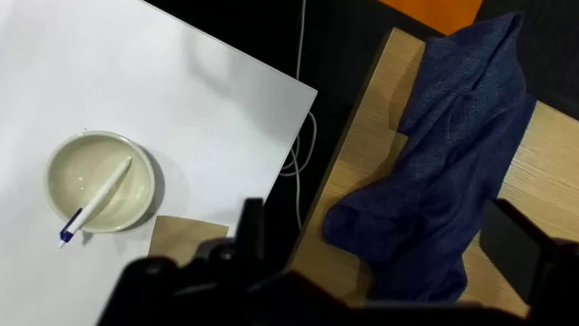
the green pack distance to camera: Green pack not found
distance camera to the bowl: 22 inches
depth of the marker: 22 inches
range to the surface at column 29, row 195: 22 inches
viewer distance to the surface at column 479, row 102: 25 inches
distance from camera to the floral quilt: Not found
